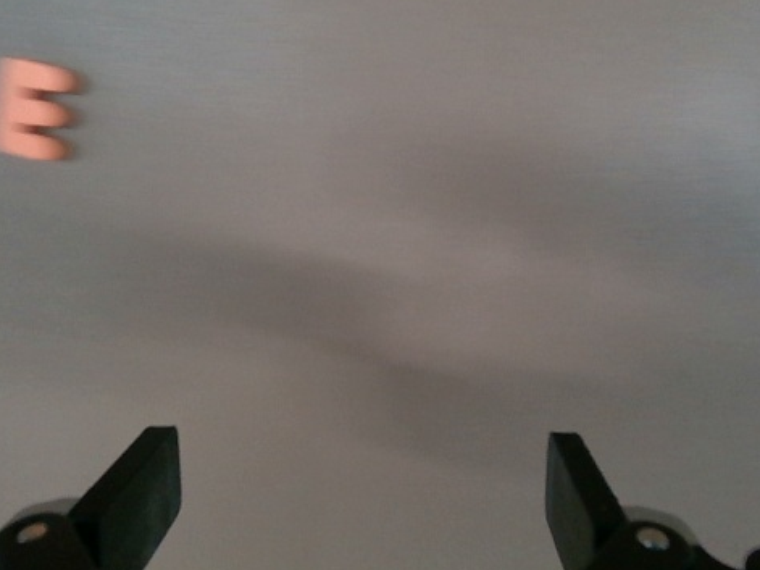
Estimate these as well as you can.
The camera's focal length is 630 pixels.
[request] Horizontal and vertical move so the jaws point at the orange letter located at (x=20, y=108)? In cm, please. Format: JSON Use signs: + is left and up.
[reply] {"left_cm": 11.9, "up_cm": 9.7}
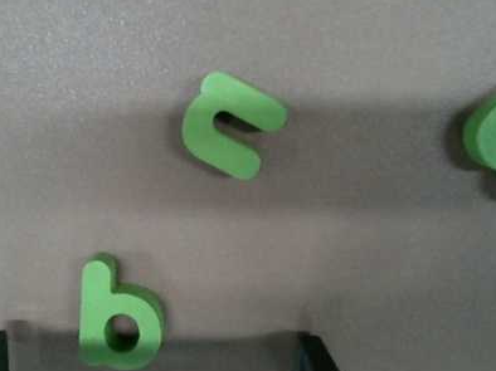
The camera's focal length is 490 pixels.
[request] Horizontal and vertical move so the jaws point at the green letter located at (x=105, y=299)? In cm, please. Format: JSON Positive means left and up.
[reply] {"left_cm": 1.2, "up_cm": 2.8}
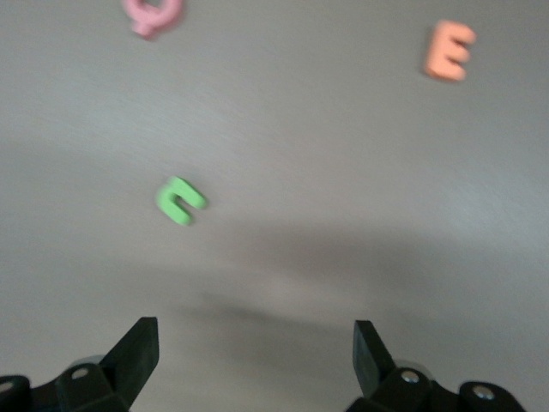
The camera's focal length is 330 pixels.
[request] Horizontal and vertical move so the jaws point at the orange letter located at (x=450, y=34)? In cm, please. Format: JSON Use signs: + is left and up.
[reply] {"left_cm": -11.7, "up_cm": 16.6}
